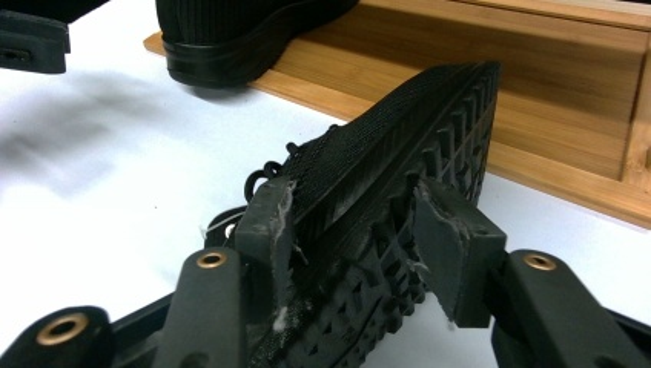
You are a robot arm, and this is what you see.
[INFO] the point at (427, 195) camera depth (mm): 90
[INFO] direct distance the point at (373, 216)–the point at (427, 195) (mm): 20
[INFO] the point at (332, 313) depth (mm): 92
